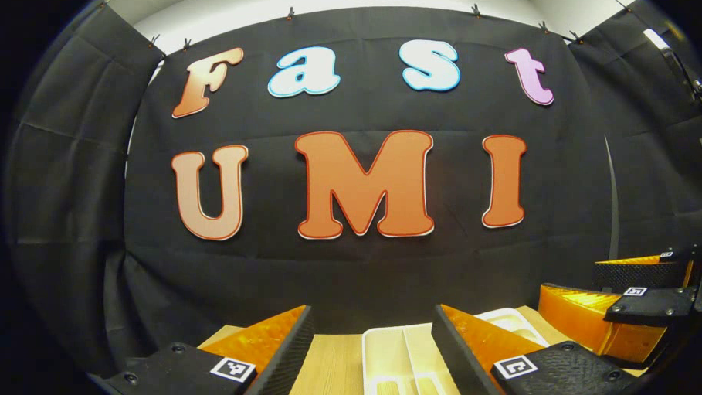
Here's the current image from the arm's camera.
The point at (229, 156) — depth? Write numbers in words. Six hundred eighty-two millimetres
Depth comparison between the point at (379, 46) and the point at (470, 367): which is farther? The point at (379, 46)
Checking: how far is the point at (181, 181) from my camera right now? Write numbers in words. Six hundred ninety-two millimetres
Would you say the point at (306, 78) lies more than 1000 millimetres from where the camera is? No
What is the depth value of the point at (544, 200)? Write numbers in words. Six hundred forty millimetres
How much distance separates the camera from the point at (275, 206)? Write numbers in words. Six hundred seventy-nine millimetres
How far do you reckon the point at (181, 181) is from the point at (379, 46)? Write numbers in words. Eight hundred eighteen millimetres
